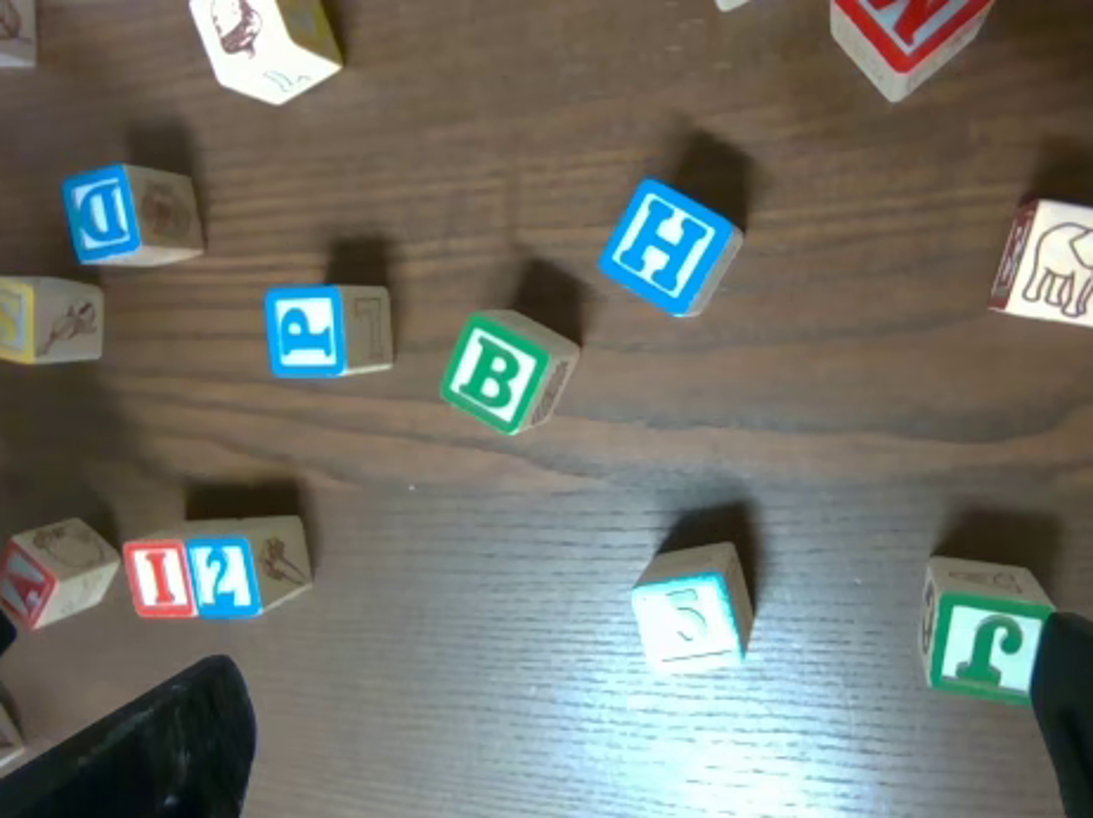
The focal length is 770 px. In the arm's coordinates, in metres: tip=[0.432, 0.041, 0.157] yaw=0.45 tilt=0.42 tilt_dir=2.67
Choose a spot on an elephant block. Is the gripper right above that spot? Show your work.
Elephant block: pixel (1082, 249)
Where the gripper would land: (753, 480)
Offset right in the picture ≈ 0.084 m
Offset up in the picture ≈ 0.068 m
Picture right, in the arm's axes = (cos(yaw), sin(yaw)) = (cos(0.45), sin(0.45)) = (0.900, 0.435)
Picture up, in the arm's axes = (-sin(yaw), cos(yaw)) = (-0.435, 0.900)
Move = offset right × picture right + offset up × picture up = 0.084 × (0.900, 0.435) + 0.068 × (-0.435, 0.900) = (0.046, 0.098) m
Target = tip + move = (0.432, 0.041) + (0.046, 0.098) = (0.478, 0.139) m
Distance to move = √(0.046² + 0.098²) = 0.108 m
Lined up (within 0.02 m)? 0.108 ≥ 0.02, so no
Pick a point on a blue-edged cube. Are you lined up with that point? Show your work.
Blue-edged cube: pixel (131, 202)
Where the gripper would land: (753, 480)
Offset right in the picture ≈ -0.215 m
Offset up in the picture ≈ 0.094 m
Picture right, in the arm's axes = (cos(yaw), sin(yaw)) = (cos(0.45), sin(0.45)) = (0.900, 0.435)
Picture up, in the arm's axes = (-sin(yaw), cos(yaw)) = (-0.435, 0.900)
Move = offset right × picture right + offset up × picture up = -0.215 × (0.900, 0.435) + 0.094 × (-0.435, 0.900) = (-0.234, -0.009) m
Target = tip + move = (0.432, 0.041) + (-0.234, -0.009) = (0.198, 0.032) m
Distance to move = √((-0.234)² + (-0.009)²) = 0.234 m
Lined up (within 0.02 m)? 0.234 ≥ 0.02, so no
